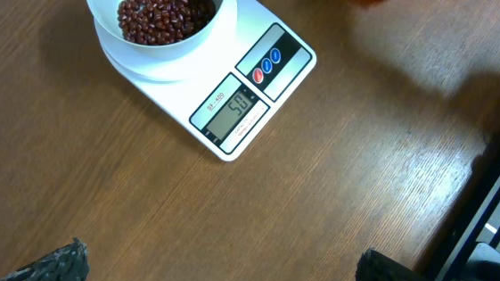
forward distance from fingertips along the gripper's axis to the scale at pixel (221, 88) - 22.8 cm
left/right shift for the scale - left: 0.5 cm
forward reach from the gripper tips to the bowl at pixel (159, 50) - 18.7 cm
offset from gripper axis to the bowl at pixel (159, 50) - left: 5.6 cm and up: 4.9 cm
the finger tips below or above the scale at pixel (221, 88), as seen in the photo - below
